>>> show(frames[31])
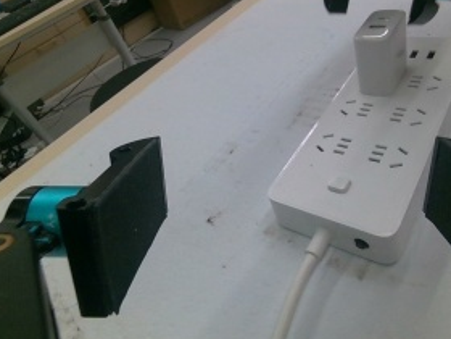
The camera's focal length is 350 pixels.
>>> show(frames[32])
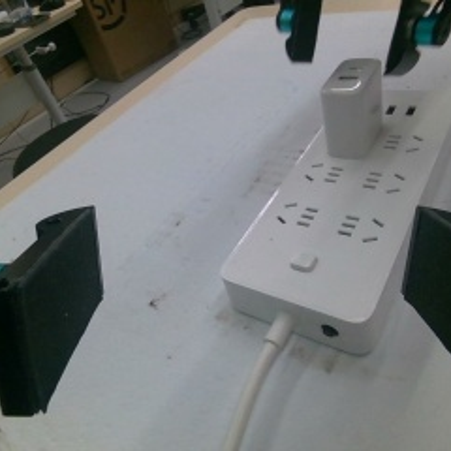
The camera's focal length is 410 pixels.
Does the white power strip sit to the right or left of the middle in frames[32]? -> right
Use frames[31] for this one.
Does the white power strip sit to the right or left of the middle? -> right
